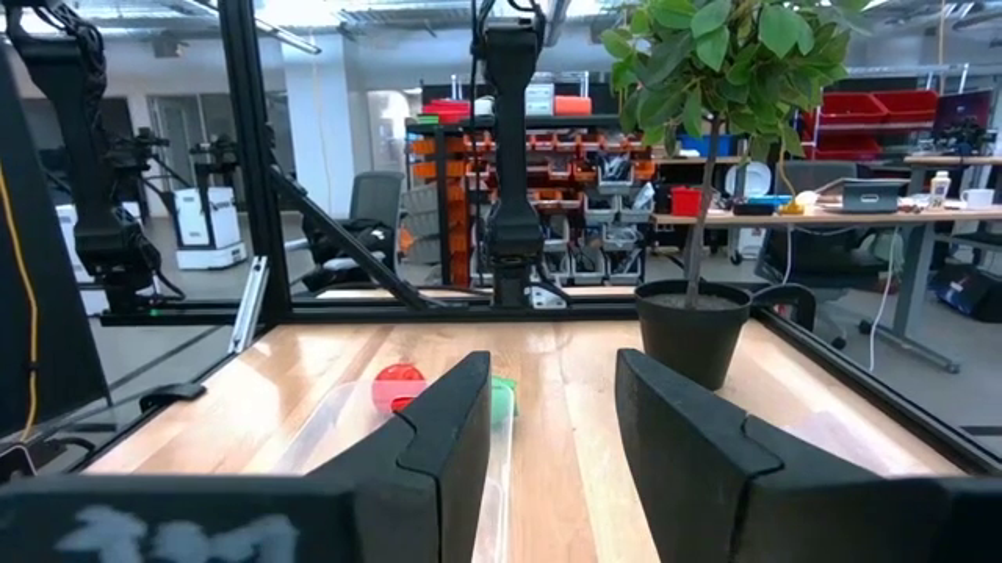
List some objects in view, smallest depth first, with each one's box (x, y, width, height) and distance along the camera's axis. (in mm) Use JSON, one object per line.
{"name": "potted plant", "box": [601, 0, 266, 389], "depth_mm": 382}
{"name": "red round object", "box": [371, 363, 56, 51], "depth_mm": 485}
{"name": "clear plastic container", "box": [269, 382, 246, 181], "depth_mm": 505}
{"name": "orange storage bin", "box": [634, 160, 22, 20], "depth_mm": 2220}
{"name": "black office chair", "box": [285, 170, 119, 116], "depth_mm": 2379}
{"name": "gray desk", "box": [651, 205, 351, 167], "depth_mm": 2536}
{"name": "red storage bin", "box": [423, 99, 47, 25], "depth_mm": 2565}
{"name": "black office chair", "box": [756, 161, 132, 188], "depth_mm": 2630}
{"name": "computer monitor", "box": [933, 91, 60, 42], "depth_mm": 3359}
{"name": "red storage bin", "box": [872, 91, 66, 33], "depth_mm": 3680}
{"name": "red storage bin", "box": [806, 92, 82, 36], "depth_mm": 3832}
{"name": "red storage bin", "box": [808, 134, 73, 27], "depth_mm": 3842}

